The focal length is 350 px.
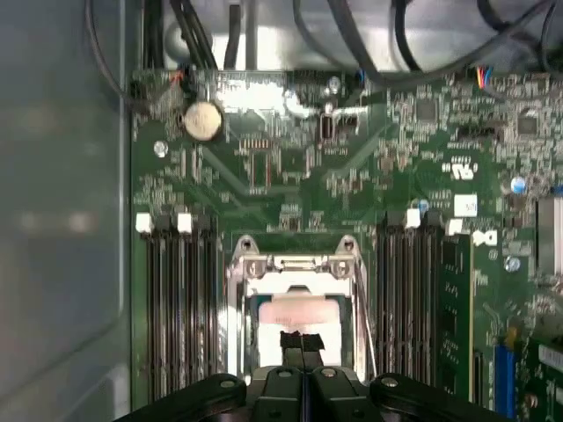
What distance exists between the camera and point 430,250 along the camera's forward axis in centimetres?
19.0

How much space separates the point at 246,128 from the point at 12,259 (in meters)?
0.124

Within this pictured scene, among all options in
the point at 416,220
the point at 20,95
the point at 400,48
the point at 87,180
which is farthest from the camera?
the point at 400,48

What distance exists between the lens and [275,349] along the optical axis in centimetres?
18.4

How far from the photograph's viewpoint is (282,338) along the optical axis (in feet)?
0.541

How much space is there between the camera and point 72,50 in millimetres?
139

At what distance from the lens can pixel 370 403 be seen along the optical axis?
9.6 centimetres

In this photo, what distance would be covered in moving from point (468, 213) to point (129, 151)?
0.632 ft

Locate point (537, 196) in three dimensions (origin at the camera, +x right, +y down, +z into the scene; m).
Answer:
(0.146, -0.011, 0.197)

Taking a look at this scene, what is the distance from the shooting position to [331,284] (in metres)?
0.187

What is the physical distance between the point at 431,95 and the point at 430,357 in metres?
0.147

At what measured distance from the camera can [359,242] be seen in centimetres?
19.4

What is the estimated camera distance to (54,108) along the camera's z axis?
0.418ft

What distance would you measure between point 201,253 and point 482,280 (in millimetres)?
159

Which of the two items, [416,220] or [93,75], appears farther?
[416,220]

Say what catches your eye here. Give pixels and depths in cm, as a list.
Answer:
- cpu (299, 309): 18.5 cm
- metal-framed socket (235, 290): 18.9 cm

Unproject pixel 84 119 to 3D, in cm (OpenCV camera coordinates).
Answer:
(-8.4, -4.1, 14.7)

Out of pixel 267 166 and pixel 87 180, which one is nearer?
pixel 87 180
